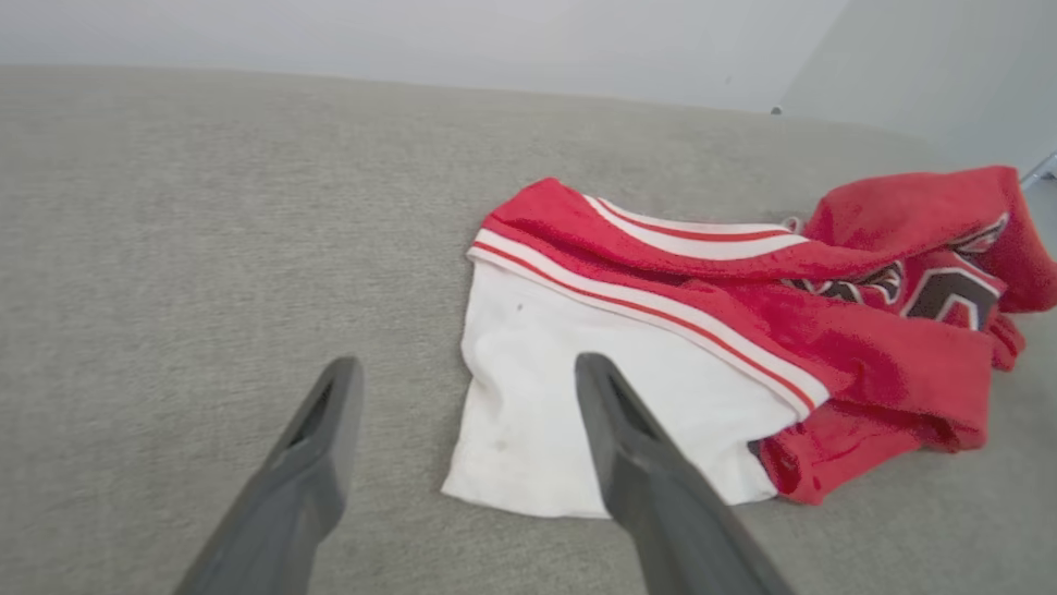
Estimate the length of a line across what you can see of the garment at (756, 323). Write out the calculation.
Actual size ≈ 12.8 cm
Edges: (754, 225), (762, 500)
Size in the image = √((762 - 754)² + (500 - 225)²) = 275 px
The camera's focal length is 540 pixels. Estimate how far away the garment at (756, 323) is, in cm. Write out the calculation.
Distance from the camera = focal length · actual size / size in the image = 540 · 12.8 / 275 = 25.1 cm
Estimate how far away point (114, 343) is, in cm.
18.9
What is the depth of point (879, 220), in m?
0.25
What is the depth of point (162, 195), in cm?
24.1
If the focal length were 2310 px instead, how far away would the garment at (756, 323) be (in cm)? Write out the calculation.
Distance from the camera = focal length · actual size / size in the image = 2310 · 12.8 / 275 = 107.5 cm
